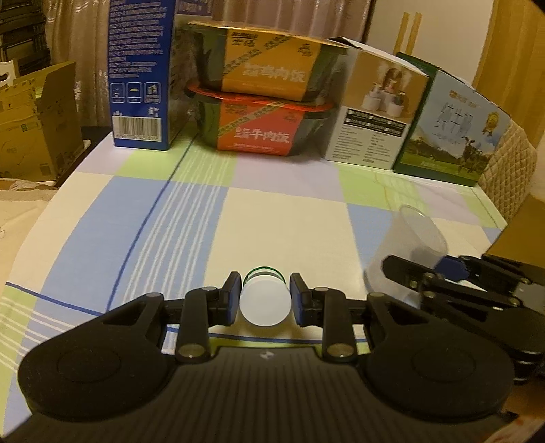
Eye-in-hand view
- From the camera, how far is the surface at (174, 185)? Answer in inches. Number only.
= 11.0
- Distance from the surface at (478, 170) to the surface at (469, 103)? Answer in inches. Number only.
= 7.5
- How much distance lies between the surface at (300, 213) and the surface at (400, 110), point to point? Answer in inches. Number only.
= 9.2
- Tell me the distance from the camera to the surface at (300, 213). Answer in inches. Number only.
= 11.0
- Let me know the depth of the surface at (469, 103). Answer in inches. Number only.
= 11.9
